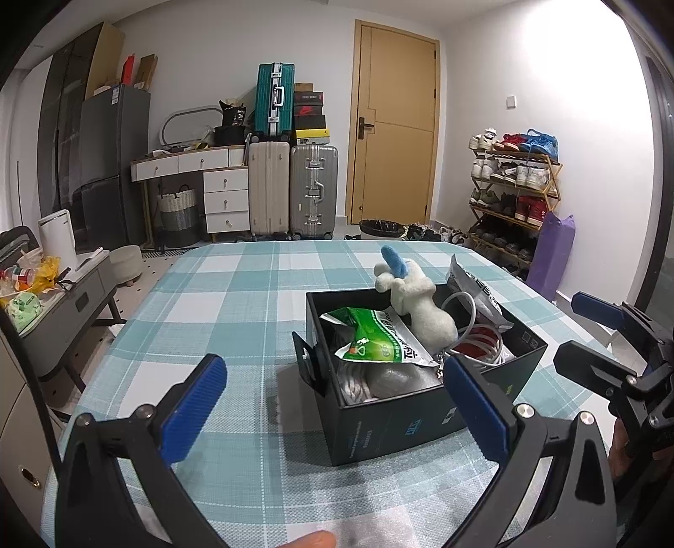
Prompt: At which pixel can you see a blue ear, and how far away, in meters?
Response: [395, 263], 0.208 m

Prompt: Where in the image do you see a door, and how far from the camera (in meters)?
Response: [396, 126], 2.123 m

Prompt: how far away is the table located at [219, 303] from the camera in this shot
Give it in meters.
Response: 0.321

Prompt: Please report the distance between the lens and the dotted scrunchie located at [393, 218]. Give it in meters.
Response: Not in this picture

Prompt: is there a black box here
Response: Yes

